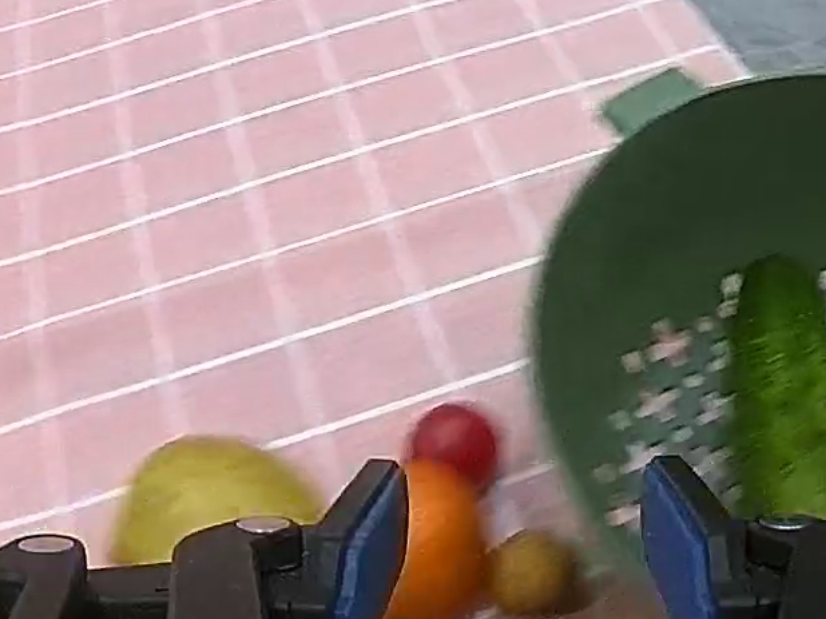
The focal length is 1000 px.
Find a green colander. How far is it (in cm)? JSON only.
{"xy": [652, 209], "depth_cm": 30.4}
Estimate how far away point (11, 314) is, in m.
0.35
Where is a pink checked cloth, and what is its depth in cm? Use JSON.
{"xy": [118, 22], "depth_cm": 45.7}
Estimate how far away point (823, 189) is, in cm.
32.8
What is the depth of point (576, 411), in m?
0.27
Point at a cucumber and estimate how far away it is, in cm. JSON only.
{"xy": [786, 396], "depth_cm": 26.7}
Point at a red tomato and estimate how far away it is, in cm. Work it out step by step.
Pixel: (455, 439)
Edge pixels: (418, 424), (501, 461)
Size in pixels = √((501 - 418)² + (461 - 424)²) = 91 px
Actual size ≈ 2.8 cm
Distance from the camera = focal length × actual size / size in pixels = 1000 × 2.8 / 91 = 30.8 cm
